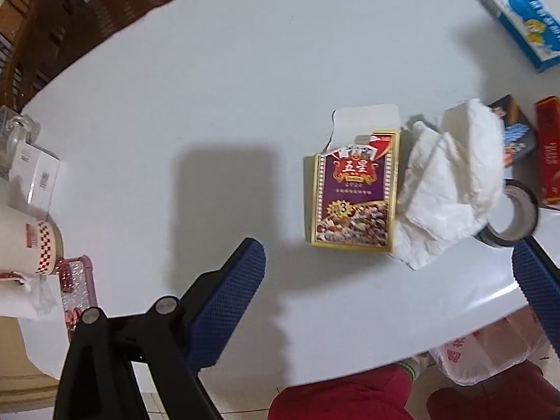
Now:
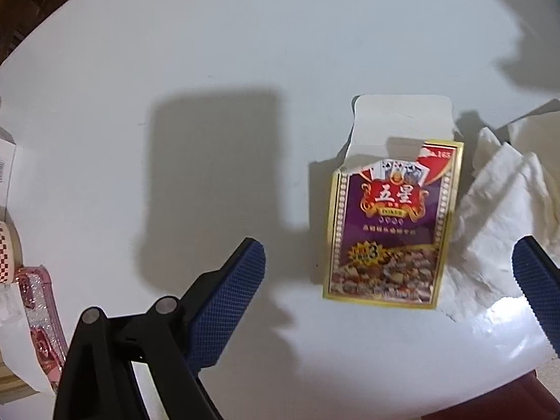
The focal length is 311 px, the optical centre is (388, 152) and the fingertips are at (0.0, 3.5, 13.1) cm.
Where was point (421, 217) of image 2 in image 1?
[374, 181]
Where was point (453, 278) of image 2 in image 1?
[407, 233]
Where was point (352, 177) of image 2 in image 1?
[327, 157]
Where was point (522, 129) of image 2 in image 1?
[443, 119]
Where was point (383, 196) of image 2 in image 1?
[347, 168]
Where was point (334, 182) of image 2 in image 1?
[316, 162]
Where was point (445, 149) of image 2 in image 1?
[387, 135]
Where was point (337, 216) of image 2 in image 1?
[319, 184]
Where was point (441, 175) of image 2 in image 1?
[385, 152]
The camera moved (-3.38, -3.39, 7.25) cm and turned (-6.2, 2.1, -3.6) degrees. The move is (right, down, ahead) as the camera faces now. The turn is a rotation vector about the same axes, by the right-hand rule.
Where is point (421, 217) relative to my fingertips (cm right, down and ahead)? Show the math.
In image 1: (374, 181)
Lens distortion: small
With the camera's turn undone = (374, 181) rotated by (6.2, -2.1, 3.6) degrees = (362, 146)
Shift in y = 146 - 217 = -71 px
Pixels from centre = 146 - 152 = -6 px
Depth = (focal length * move down - pixels from centre * move ahead) / shift = (311 * (-3.39) - (-6) * 7.25) / (-71) = (-1054.29 - (-43.5)) / (-71) = -1010.79 / (-71) = 14.2 cm
Right of the camera = (x - centre x) * depth / focal length = (421 - 388) * 14.2 / 311 = 1.5 cm
Down from the camera = (y - centre y) * depth / focal length = (217 - 152) * 14.2 / 311 = 3.0 cm
From the fingertips = (right, down, depth) - fingertips = (1.5, 3.0, 14.2) - (0.0, 3.5, 13.1) = (1.5, -0.5, 1.1) cm
Between the fingers? maybe
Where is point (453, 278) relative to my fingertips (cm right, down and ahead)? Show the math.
In image 1: (407, 233)
Lens distortion: too large to triangulate
Depth ~ 16.1 cm
Right of the camera ~ 3.7 cm
Down from the camera ~ 7.1 cm
From the fingertips = (right, down, depth) - fingertips = (3.7, 7.1, 16.1) - (0.0, 3.5, 13.1) = (3.7, 3.6, 3.0) cm
Between the fingers? no
